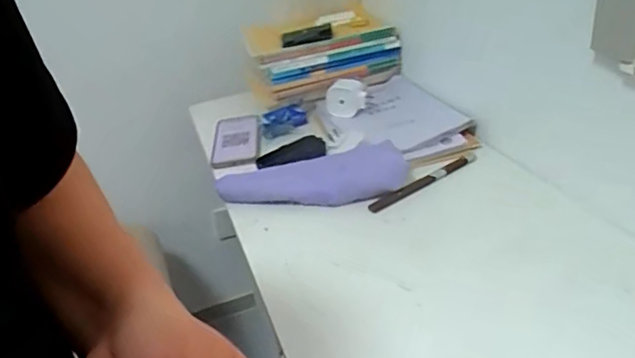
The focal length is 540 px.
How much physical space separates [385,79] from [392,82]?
15 mm

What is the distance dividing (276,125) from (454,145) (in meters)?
0.306

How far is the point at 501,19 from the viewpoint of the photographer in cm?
93.5

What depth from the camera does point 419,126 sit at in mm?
874

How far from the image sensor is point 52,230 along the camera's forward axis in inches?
11.64

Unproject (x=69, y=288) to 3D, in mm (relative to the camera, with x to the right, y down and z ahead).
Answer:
(-130, 58, 281)

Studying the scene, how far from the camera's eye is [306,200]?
2.417 ft

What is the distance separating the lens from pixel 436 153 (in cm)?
79.7

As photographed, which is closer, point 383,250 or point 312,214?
point 383,250

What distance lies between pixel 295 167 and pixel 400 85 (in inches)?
12.76

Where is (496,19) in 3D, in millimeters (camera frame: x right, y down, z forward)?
(313, -279, 937)

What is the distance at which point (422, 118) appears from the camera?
0.882 metres

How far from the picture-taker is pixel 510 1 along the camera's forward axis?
0.867 metres

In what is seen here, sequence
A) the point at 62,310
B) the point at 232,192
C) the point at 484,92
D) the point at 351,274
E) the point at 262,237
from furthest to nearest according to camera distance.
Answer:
the point at 484,92, the point at 232,192, the point at 262,237, the point at 351,274, the point at 62,310

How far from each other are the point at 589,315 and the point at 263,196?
431mm

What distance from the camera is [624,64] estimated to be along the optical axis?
1.678 feet

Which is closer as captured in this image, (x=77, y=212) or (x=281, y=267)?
(x=77, y=212)

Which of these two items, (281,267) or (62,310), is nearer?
(62,310)

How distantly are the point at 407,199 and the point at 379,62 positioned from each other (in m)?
0.384

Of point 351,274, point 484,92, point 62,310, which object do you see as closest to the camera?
point 62,310

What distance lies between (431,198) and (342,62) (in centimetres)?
37.0

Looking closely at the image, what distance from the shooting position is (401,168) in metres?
0.723

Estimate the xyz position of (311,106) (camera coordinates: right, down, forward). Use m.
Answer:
(-0.012, -0.137, 1.014)
